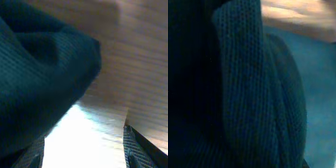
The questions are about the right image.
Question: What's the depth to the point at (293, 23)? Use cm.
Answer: Close to 24.3 centimeters.

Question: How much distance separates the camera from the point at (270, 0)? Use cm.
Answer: About 23.2 centimeters.

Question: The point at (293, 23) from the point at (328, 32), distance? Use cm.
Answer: 5.0 centimeters

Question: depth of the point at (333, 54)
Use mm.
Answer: Maybe 218 millimeters.

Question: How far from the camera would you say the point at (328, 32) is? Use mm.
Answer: 260 millimeters.

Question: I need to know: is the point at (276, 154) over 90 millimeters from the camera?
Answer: no

